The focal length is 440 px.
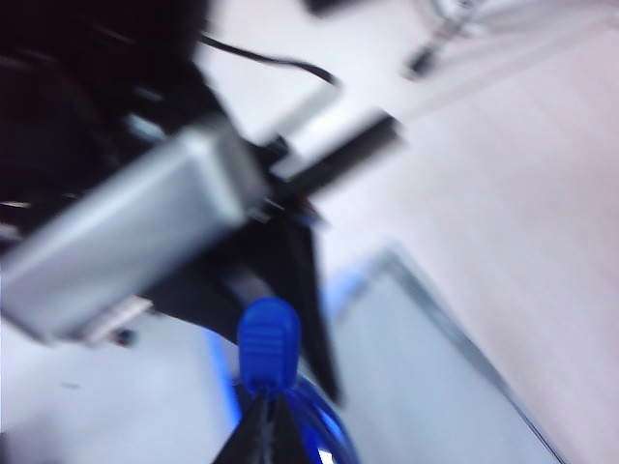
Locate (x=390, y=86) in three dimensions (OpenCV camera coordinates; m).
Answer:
(0.089, -0.170, 0.521)

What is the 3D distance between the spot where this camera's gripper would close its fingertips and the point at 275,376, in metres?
0.005

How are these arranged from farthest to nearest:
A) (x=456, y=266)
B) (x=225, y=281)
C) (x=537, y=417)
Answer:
(x=456, y=266), (x=537, y=417), (x=225, y=281)

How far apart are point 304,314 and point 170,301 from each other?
0.052m

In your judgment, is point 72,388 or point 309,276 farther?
point 72,388

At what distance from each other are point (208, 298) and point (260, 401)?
0.086m

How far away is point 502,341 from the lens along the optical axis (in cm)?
39.8

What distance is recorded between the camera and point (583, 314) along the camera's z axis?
39.6 centimetres

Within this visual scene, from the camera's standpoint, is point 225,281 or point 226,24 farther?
point 226,24

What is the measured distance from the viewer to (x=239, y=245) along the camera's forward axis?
0.575 ft

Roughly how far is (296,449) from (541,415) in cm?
37.1

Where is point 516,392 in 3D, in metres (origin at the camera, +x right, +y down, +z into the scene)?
(0.174, 0.140, 0.382)

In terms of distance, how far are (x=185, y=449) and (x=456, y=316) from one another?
28.3 centimetres

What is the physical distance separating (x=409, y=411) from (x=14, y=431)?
1.310ft

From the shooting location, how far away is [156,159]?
0.100 metres

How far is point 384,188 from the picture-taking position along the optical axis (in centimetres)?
47.3

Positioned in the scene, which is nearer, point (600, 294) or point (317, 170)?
point (317, 170)

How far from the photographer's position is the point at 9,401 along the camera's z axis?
1.511ft

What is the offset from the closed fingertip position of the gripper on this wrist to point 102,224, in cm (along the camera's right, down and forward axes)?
(-3.8, -3.8, 0.1)

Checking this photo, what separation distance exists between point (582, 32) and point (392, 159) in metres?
0.267

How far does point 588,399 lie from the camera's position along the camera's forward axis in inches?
14.62

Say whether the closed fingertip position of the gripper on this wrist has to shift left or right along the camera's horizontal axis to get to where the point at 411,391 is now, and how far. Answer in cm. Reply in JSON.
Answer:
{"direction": "right", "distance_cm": 9.5}

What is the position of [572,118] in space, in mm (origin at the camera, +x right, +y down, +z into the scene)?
(272, -119, 467)

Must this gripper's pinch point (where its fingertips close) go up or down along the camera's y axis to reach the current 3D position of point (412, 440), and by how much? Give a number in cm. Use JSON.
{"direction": "down", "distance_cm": 14.4}

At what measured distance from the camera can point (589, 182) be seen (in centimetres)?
44.0

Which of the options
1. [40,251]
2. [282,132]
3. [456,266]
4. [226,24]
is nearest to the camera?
[40,251]

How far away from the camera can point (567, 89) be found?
0.481 metres
